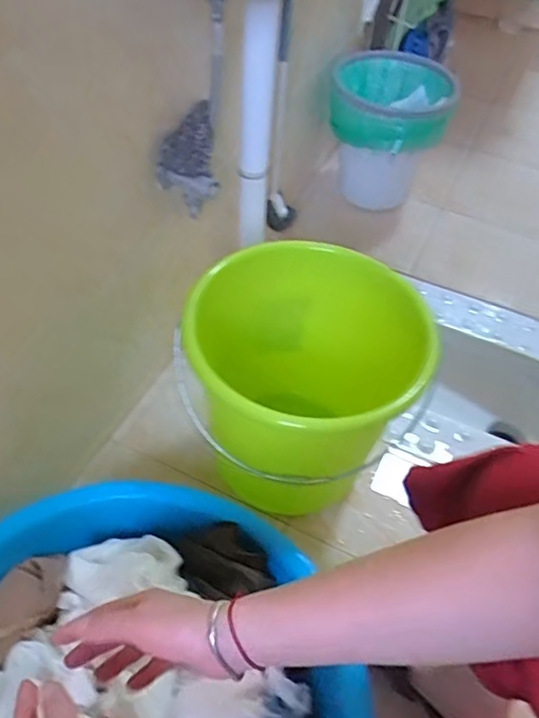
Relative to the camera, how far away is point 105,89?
61.6cm

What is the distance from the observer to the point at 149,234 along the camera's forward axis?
805 millimetres

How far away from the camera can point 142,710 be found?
19.42 inches

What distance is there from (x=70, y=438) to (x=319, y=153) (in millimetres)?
887

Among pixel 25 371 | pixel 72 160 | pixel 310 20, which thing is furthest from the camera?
pixel 310 20

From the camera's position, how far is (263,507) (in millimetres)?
852

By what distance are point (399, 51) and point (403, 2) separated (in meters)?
0.144

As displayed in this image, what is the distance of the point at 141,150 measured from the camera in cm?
72.6

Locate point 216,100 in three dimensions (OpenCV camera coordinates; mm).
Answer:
(-71, -346, 766)

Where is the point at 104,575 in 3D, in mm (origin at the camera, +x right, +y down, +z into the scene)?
(-176, 231, 611)

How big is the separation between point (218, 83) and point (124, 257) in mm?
259

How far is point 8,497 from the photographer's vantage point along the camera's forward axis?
2.420 ft

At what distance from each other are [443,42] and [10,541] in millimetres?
1536

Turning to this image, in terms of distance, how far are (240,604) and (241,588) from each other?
23.9 centimetres

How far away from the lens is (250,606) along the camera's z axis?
393mm

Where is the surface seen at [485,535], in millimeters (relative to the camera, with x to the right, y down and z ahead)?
(121, 99, 321)

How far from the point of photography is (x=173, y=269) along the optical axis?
0.892 meters

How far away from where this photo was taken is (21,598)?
2.141 ft

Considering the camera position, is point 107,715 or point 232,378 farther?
point 232,378

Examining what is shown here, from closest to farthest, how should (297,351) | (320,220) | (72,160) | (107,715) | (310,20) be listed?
(107,715), (72,160), (297,351), (310,20), (320,220)

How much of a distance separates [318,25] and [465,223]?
52.5 centimetres

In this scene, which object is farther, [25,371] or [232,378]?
[232,378]

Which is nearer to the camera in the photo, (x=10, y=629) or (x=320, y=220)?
(x=10, y=629)
